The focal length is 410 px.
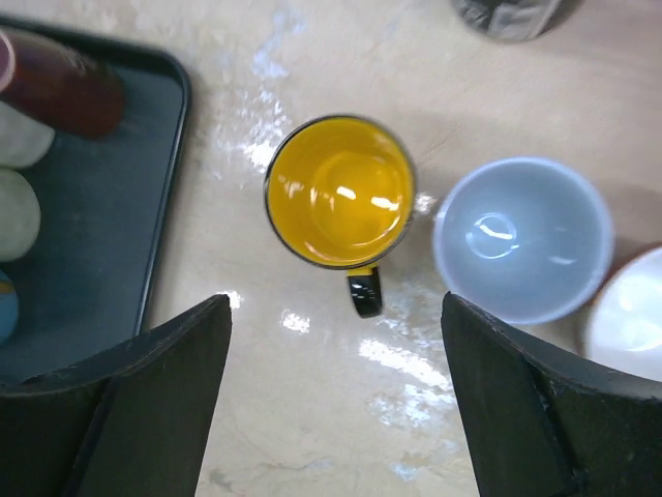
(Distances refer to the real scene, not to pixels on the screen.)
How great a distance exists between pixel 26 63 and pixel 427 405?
1.217ft

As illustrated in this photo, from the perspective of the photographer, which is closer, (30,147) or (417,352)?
(417,352)

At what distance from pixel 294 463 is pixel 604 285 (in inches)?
10.59

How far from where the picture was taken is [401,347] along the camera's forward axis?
31.6cm

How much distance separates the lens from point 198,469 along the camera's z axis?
0.12 meters

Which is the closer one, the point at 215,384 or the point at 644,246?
the point at 215,384

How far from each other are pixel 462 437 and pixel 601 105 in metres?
0.26

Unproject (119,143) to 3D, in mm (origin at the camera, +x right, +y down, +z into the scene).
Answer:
(-189, -95, 346)

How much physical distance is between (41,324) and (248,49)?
1.015 feet

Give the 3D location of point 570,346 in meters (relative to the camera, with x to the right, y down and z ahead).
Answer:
(0.169, 0.067, 0.294)

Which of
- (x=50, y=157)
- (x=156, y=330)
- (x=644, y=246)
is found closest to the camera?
(x=156, y=330)

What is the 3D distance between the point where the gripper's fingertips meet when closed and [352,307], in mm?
173

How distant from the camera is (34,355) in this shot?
37.5cm

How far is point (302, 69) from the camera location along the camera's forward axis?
1.033ft

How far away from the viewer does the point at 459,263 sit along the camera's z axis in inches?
9.33

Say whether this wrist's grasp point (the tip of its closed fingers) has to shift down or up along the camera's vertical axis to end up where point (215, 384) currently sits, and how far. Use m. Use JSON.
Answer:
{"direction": "down", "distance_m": 0.024}

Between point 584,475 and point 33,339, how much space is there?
0.45 meters

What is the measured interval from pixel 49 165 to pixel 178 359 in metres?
0.36

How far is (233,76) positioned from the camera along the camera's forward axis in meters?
0.33

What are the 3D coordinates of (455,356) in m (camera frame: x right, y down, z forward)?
(0.038, 0.033, 0.131)

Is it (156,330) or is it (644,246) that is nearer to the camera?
(156,330)

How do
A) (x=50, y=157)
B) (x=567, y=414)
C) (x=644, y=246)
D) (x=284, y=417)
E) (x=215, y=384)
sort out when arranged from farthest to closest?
1. (x=50, y=157)
2. (x=284, y=417)
3. (x=644, y=246)
4. (x=215, y=384)
5. (x=567, y=414)

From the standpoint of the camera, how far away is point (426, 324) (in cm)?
31.2

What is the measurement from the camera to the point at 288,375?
33.4 centimetres

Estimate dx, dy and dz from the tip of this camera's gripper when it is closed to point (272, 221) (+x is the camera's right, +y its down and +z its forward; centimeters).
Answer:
(-3.8, -3.8, 8.9)

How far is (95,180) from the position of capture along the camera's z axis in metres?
0.35

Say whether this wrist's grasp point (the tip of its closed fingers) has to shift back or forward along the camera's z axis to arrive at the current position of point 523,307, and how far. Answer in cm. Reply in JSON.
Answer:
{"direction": "forward", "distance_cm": 6.8}
